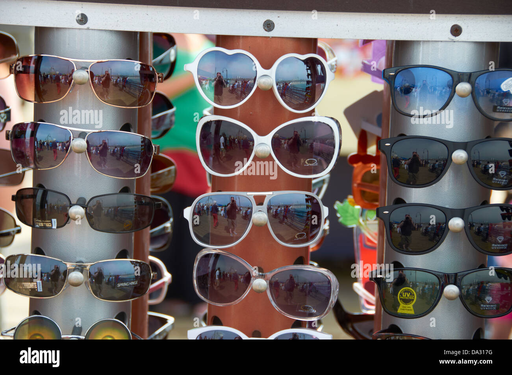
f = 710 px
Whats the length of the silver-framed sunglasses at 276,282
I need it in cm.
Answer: The length of the silver-framed sunglasses at 276,282 is about 14.1 cm.
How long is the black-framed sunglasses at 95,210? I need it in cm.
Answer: Lengthwise, the black-framed sunglasses at 95,210 comes in at around 13.3 cm.
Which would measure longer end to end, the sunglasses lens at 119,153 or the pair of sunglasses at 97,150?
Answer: The larger object between the sunglasses lens at 119,153 and the pair of sunglasses at 97,150 turns out to be the pair of sunglasses.
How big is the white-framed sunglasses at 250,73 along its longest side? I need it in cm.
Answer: The maximum extent of the white-framed sunglasses at 250,73 is roughly 13.7 cm.
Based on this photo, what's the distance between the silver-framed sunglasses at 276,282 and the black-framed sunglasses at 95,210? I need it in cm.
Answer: The distance of the silver-framed sunglasses at 276,282 from the black-framed sunglasses at 95,210 is about 18.8 cm.
